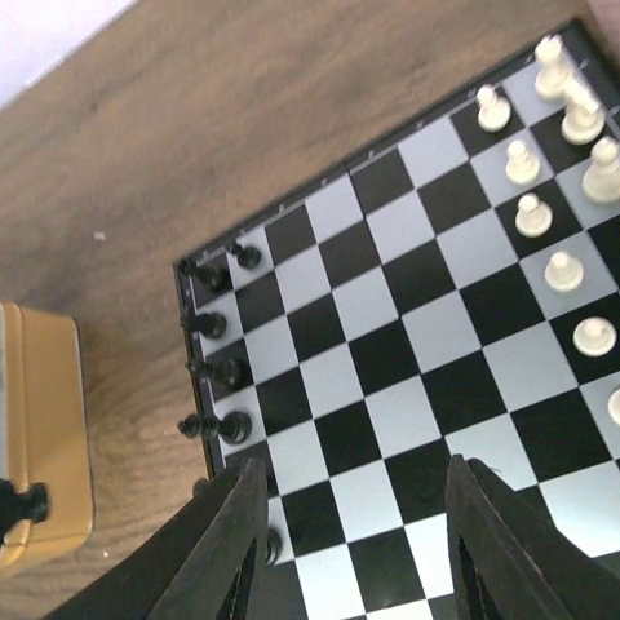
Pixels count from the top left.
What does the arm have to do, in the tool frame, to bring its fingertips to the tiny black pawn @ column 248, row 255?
64 mm left / 28 mm down / 218 mm forward
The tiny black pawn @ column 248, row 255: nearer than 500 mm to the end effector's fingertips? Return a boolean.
true
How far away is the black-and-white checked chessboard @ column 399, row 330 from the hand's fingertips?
166 mm
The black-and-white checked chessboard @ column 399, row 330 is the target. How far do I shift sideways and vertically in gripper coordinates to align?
23 mm right / 47 mm down
